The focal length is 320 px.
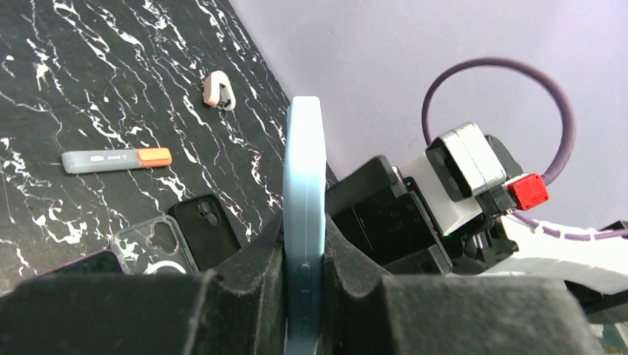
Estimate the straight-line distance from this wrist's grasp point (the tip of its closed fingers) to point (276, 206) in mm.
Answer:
411

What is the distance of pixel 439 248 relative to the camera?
216 mm

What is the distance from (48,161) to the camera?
1.029ft

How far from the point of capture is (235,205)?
48.3 centimetres

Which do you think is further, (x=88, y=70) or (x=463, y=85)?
(x=463, y=85)

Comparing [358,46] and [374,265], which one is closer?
[374,265]

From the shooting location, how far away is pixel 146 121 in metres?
0.419

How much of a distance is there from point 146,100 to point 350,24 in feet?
1.440

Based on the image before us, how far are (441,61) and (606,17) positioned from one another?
24.5 centimetres

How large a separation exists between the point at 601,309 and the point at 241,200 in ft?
1.643

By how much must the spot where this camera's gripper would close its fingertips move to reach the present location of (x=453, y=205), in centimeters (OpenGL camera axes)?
(10.2, 0.0, -6.9)

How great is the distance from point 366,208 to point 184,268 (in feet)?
0.832

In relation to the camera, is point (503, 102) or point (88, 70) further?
point (503, 102)

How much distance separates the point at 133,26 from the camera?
0.468m

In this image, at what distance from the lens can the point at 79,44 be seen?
0.389m

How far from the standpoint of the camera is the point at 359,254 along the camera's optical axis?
0.304 feet

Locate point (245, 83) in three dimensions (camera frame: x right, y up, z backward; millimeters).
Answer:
(-124, 192, -631)

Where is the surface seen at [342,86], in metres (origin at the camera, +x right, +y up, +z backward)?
(0.077, 0.210, -0.716)

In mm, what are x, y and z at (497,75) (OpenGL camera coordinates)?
(353, 196, -593)

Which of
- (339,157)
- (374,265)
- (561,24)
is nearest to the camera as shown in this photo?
(374,265)

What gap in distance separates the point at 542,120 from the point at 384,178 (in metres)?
0.547

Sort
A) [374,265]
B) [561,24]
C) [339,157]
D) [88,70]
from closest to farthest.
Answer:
[374,265]
[88,70]
[561,24]
[339,157]

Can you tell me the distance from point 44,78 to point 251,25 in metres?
0.487

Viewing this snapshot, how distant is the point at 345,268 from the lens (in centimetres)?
8.3

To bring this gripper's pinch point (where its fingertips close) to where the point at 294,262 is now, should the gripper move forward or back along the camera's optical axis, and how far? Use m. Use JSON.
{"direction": "back", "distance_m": 0.055}

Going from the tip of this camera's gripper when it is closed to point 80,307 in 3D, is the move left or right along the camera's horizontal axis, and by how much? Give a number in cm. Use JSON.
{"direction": "left", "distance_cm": 2.0}

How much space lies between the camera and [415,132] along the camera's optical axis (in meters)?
0.693
